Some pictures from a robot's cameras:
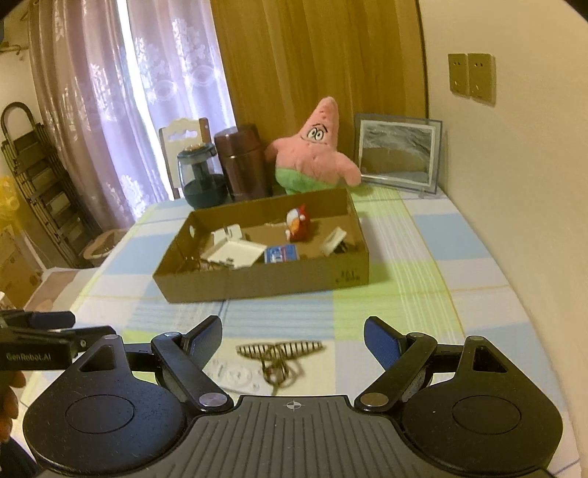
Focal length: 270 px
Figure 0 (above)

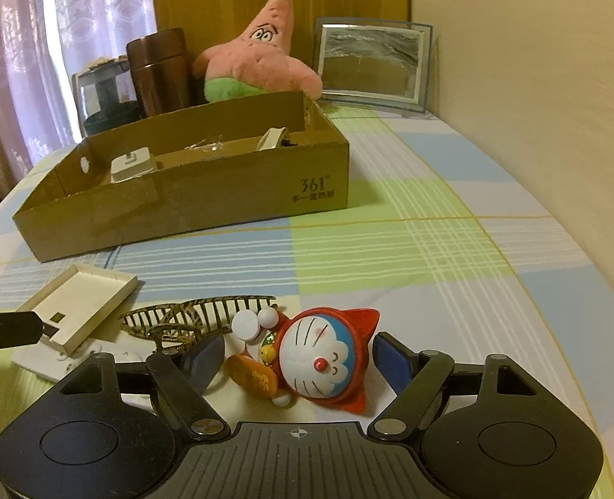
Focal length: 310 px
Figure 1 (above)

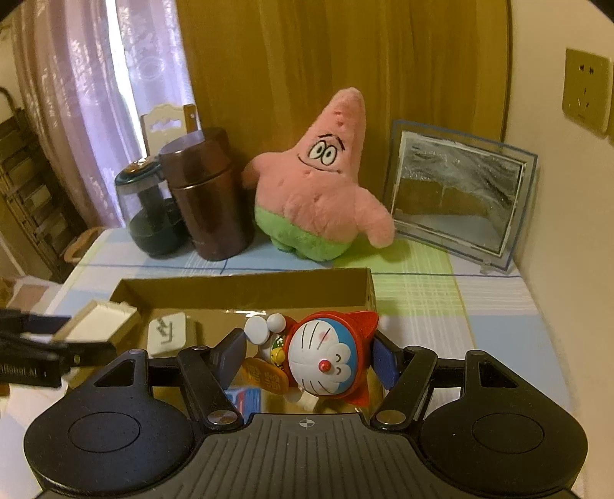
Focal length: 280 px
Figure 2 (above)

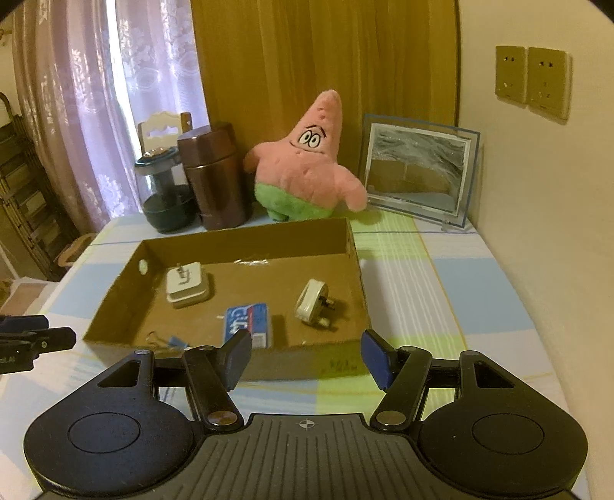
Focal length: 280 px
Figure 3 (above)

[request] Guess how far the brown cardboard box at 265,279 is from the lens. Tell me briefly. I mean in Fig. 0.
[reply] About 0.393 meters.
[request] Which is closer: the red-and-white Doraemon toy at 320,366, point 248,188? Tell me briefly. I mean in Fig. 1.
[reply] The red-and-white Doraemon toy at 320,366.
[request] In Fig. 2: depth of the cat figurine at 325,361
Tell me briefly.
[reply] Close to 0.110 meters.
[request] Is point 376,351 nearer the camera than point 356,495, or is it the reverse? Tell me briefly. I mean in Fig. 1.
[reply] point 356,495
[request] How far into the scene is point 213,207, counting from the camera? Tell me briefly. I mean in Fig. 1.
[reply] About 0.252 meters from the camera.
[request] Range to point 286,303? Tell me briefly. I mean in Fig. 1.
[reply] Around 0.202 meters.
